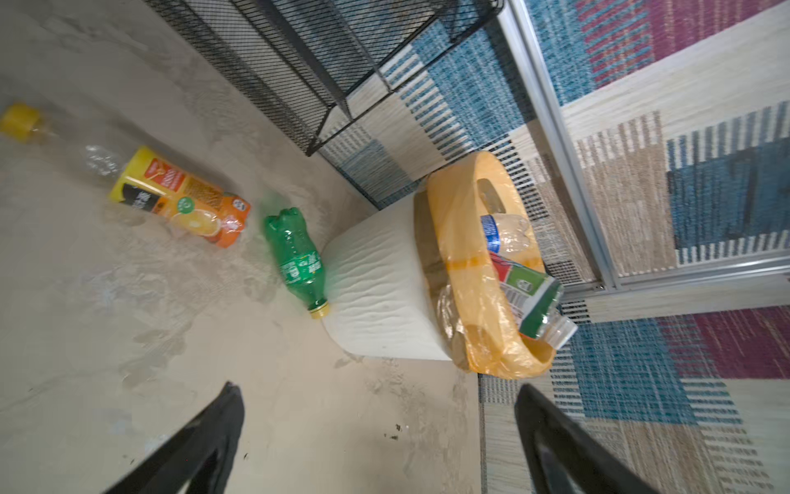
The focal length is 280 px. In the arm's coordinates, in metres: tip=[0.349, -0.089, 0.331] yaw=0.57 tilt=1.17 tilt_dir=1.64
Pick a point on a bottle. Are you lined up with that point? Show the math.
Bottle: pixel (294, 251)
Where the gripper would land if lowered vertically: (140, 394)
Gap right in the picture ≈ 0.112 m
Gap up in the picture ≈ 0.169 m
Picture right, in the arm's axes = (cos(yaw), sin(yaw)) = (cos(0.57), sin(0.57)) = (0.842, 0.540)
Picture up, in the arm's axes = (-sin(yaw), cos(yaw)) = (-0.540, 0.842)
Move = gap right × picture right + gap up × picture up = 0.112 × (0.842, 0.540) + 0.169 × (-0.540, 0.842) = (0.003, 0.203) m
New position = tip + move = (0.349, -0.089) + (0.003, 0.203) = (0.352, 0.114) m
Length of the move = √(0.003² + 0.203²) = 0.203 m
Lined up (within 0.02 m)? 0.203 ≥ 0.02, so no
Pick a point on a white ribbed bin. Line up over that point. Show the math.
White ribbed bin: pixel (379, 321)
Where the gripper would land if lowered vertically: (140, 394)
Gap right in the picture ≈ 0.207 m
Gap up in the picture ≈ 0.080 m
Picture right, in the arm's axes = (cos(yaw), sin(yaw)) = (cos(0.57), sin(0.57)) = (0.842, 0.540)
Picture up, in the arm's axes = (-sin(yaw), cos(yaw)) = (-0.540, 0.842)
Move = gap right × picture right + gap up × picture up = 0.207 × (0.842, 0.540) + 0.080 × (-0.540, 0.842) = (0.131, 0.179) m
New position = tip + move = (0.349, -0.089) + (0.131, 0.179) = (0.480, 0.090) m
Length of the move = √(0.131² + 0.179²) = 0.222 m
Lined up to begin with (within 0.02 m)? 0.222 ≥ 0.02, so no
